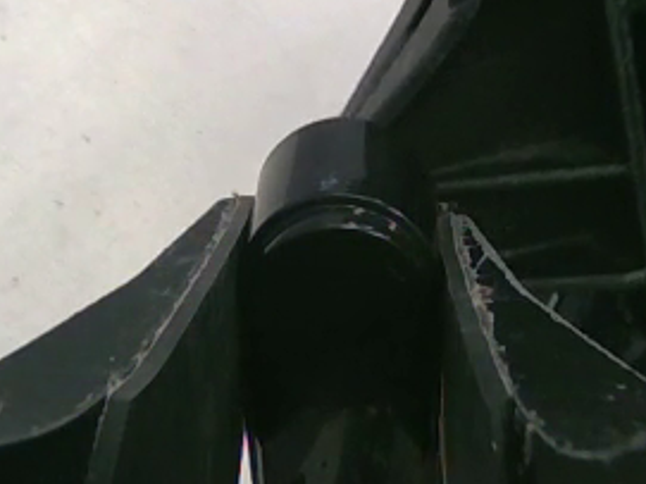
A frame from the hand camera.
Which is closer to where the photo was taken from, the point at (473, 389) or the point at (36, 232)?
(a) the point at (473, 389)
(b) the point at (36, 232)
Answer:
(a) the point at (473, 389)
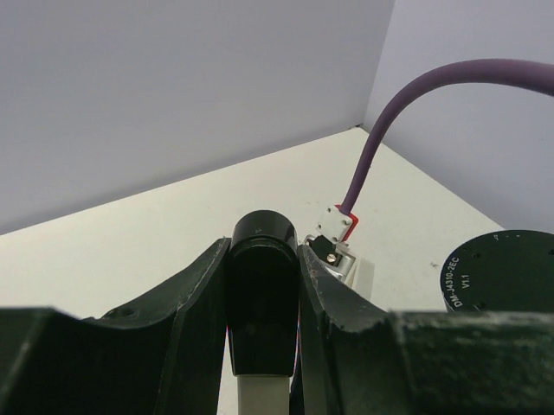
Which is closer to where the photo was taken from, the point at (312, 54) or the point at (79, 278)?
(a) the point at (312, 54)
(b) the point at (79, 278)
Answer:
(b) the point at (79, 278)
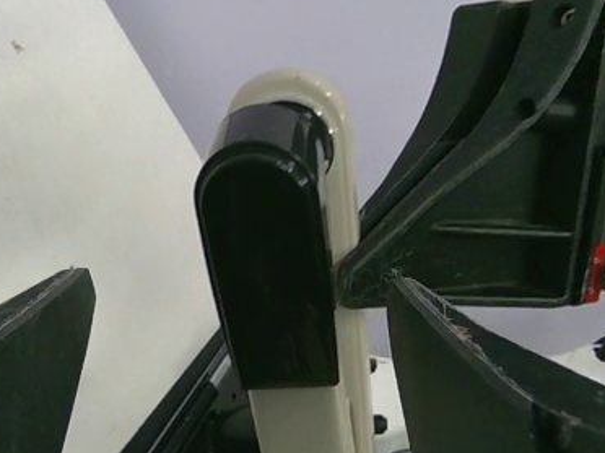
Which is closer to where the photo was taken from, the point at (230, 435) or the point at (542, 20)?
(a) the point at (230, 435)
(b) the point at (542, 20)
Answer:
(b) the point at (542, 20)
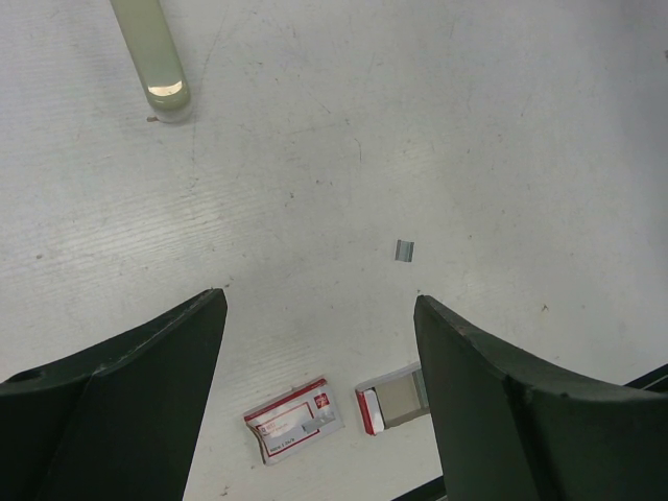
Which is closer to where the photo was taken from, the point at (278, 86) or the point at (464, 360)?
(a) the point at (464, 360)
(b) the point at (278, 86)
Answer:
(a) the point at (464, 360)
